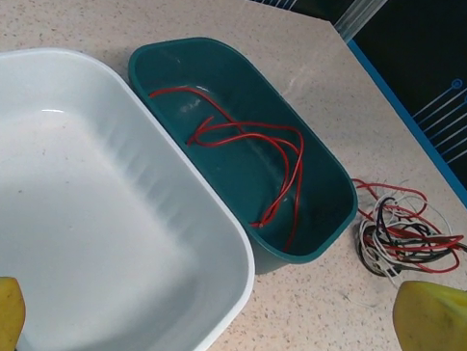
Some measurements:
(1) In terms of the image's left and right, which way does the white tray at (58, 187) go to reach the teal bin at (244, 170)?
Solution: right
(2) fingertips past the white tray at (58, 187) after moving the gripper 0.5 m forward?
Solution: yes
